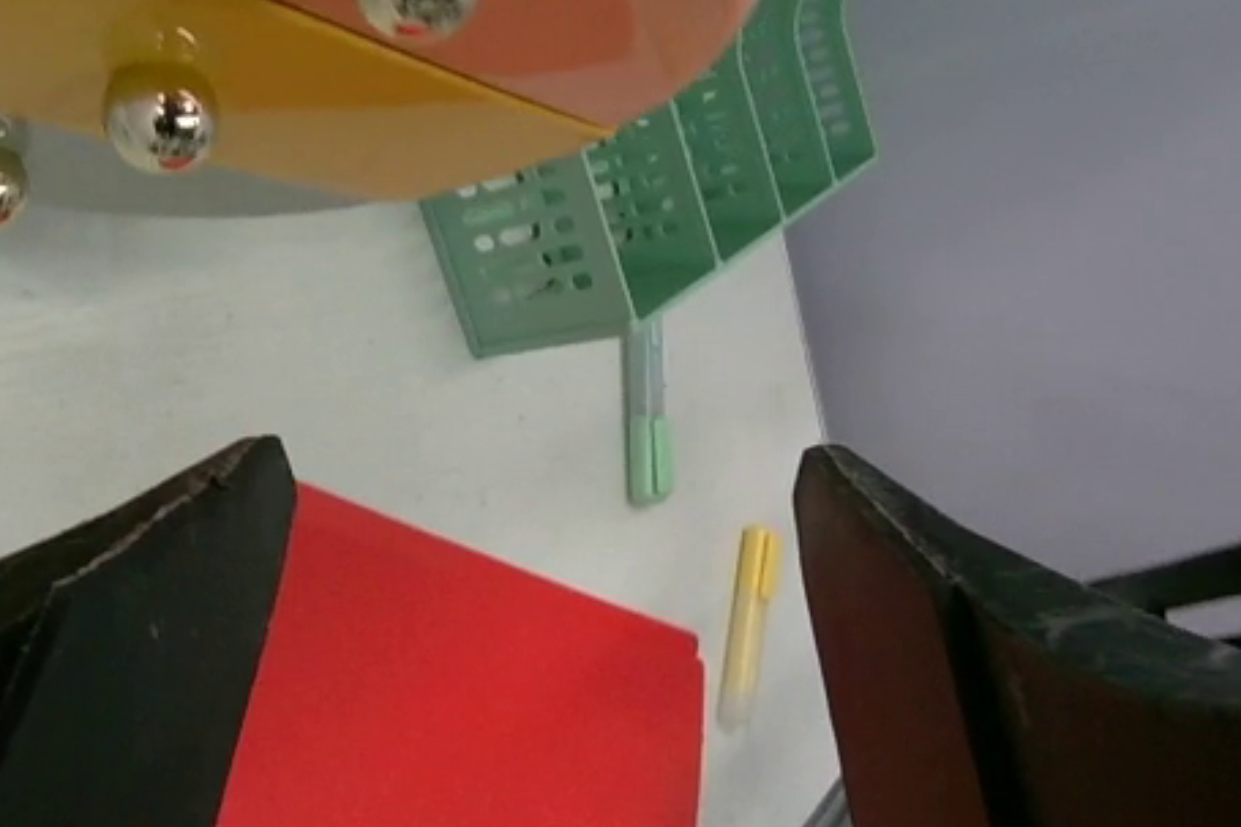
For the shiny metal knob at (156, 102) to be deleted by the crop, which half of the frame should be trimmed off, right or left?
=> left
If the red folder were spun around to face directly away from the shiny metal knob, which side of the picture would it be facing, right or left?
=> right
Which of the red folder or the shiny metal knob would a ball rolled straight from the camera at constant speed take longer to hit, if aimed at each in turn?
=> the red folder
